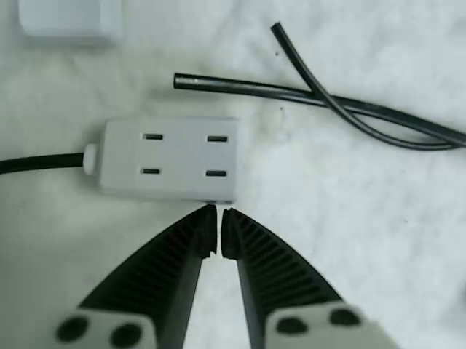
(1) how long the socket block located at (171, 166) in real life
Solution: About 5.2 centimetres, I think.
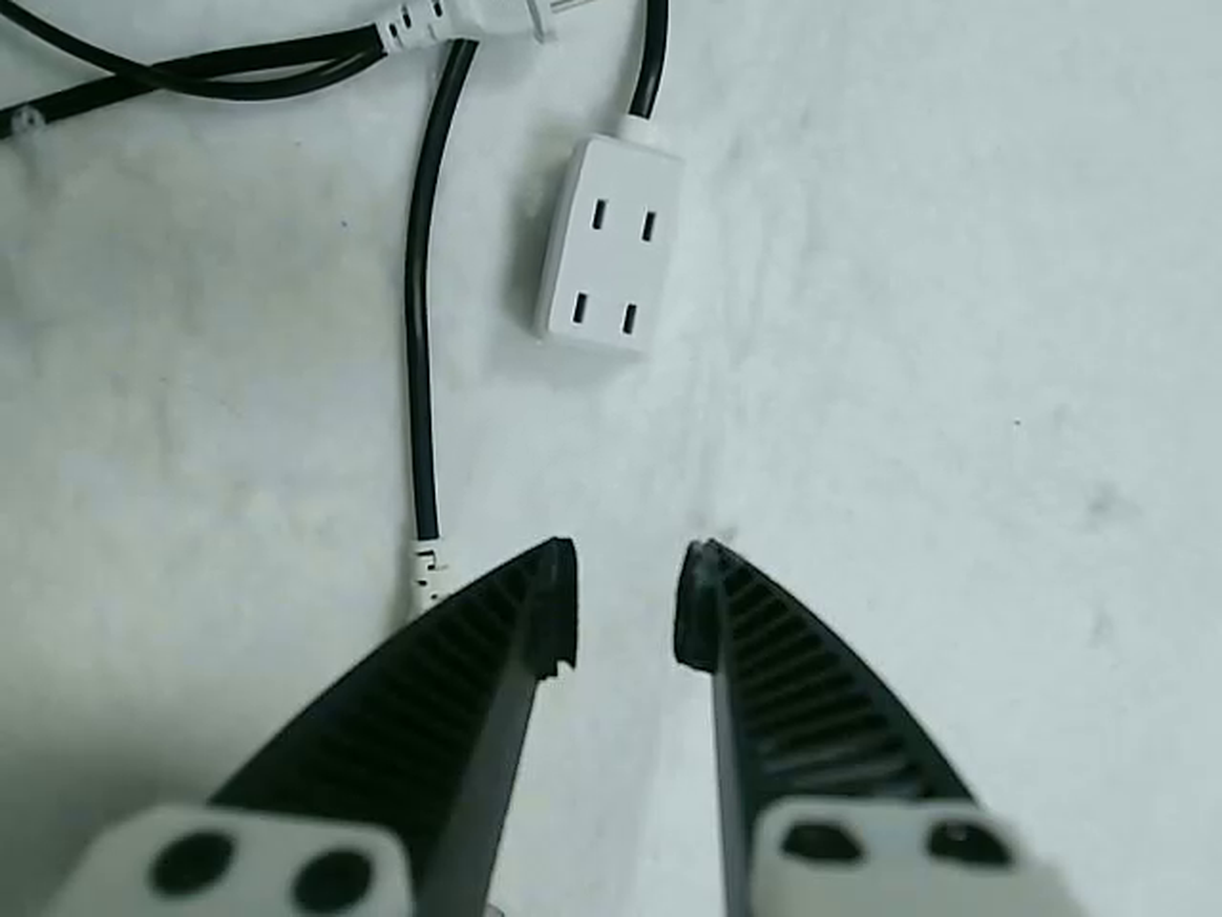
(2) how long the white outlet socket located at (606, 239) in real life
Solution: About 4.7 centimetres, I think.
